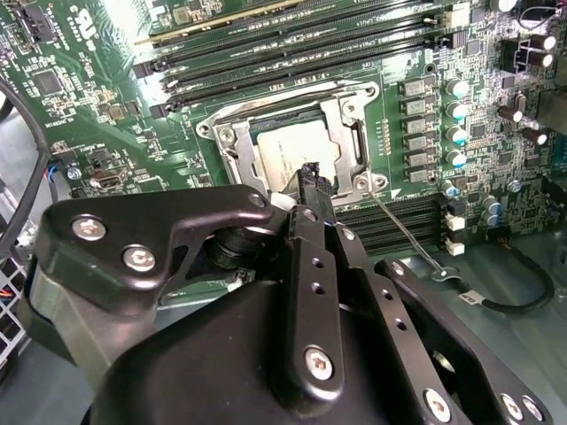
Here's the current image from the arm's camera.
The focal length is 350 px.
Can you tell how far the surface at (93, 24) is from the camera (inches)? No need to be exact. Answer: About 7 in.
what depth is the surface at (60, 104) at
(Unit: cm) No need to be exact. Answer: I'd estimate 19 cm.
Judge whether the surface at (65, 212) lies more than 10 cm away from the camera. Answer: No.
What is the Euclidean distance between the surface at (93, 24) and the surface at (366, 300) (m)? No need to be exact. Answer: That's roughly 0.18 m.
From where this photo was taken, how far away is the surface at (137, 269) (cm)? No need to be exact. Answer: The surface at (137, 269) sits about 7 cm away.
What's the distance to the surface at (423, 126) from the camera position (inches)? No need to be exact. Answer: Approximately 8 in.
